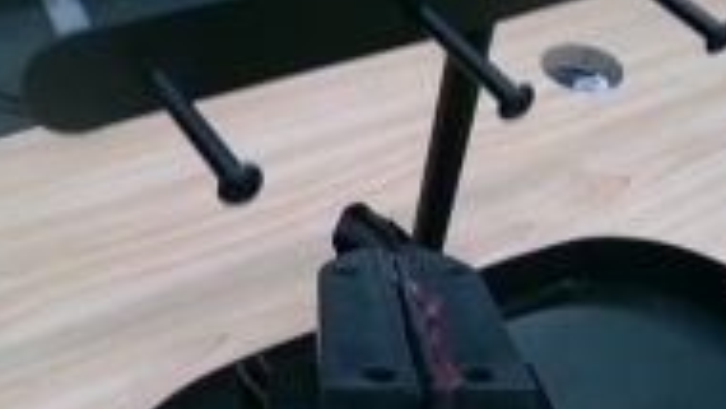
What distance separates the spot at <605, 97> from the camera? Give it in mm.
Roughly 496 mm from the viewpoint.
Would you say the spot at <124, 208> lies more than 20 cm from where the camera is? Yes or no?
yes
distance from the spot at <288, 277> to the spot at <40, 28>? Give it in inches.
54.4 in or so.
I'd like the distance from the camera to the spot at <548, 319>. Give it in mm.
Approximately 368 mm.
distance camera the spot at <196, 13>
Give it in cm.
Looks like 16.6 cm.
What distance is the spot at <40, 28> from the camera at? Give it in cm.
I'd say 157.5 cm.
